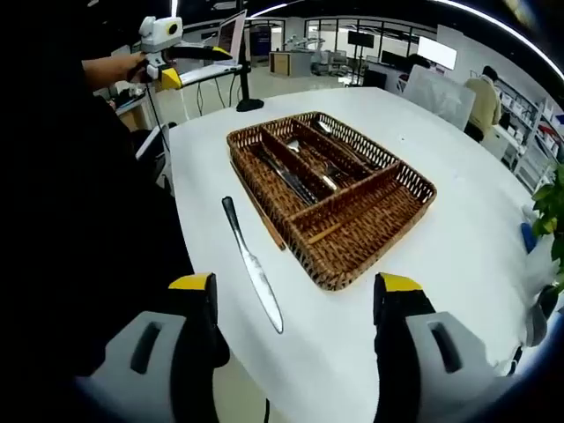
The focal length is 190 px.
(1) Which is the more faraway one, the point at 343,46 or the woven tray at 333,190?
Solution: I'd go with the point at 343,46.
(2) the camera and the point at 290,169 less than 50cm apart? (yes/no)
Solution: Yes.
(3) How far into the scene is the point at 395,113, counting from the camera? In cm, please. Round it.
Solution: Estimated at 66cm.
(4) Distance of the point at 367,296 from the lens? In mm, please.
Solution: Maybe 189mm.
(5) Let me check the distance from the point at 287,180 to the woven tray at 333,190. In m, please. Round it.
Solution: Around 0.10m.
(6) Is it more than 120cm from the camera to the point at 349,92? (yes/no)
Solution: No.
